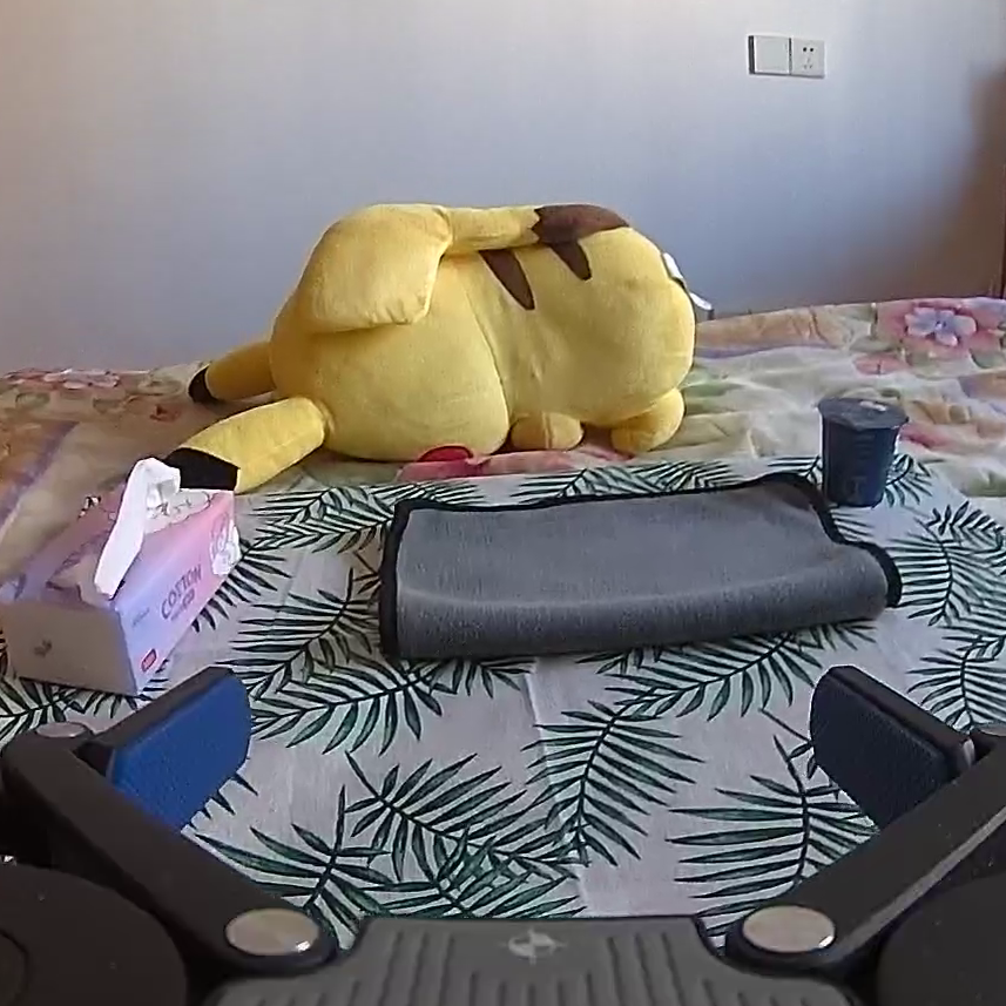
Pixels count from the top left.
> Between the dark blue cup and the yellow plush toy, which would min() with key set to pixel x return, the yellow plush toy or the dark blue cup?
the yellow plush toy
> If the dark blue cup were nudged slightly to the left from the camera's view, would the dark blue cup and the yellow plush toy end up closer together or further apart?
closer together
